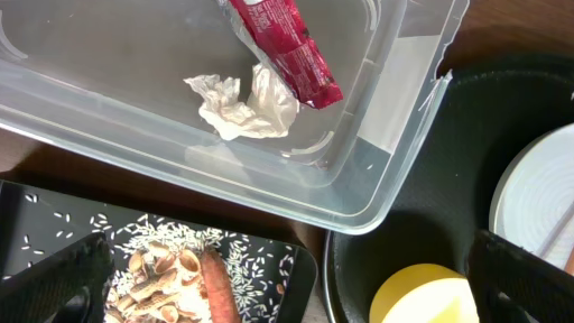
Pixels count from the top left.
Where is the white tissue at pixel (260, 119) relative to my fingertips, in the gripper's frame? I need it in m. Left by 0.023 meters, down by 0.046 meters, forward by 0.175 meters.
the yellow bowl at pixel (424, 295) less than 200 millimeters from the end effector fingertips No.
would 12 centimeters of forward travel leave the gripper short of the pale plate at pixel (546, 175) Yes.
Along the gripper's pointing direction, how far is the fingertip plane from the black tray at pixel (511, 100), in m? ~0.239 meters.
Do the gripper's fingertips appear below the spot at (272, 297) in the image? No.
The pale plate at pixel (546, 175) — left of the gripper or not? No.
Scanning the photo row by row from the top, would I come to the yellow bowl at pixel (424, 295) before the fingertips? No.
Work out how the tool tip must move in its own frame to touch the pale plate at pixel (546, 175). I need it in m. Right by 0.244 meters, down by 0.126 meters, forward by 0.218 meters.
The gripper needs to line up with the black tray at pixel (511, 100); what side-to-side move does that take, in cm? Right by 20.3 centimeters.
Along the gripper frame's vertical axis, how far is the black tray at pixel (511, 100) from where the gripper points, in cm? Down by 5.7 centimeters.
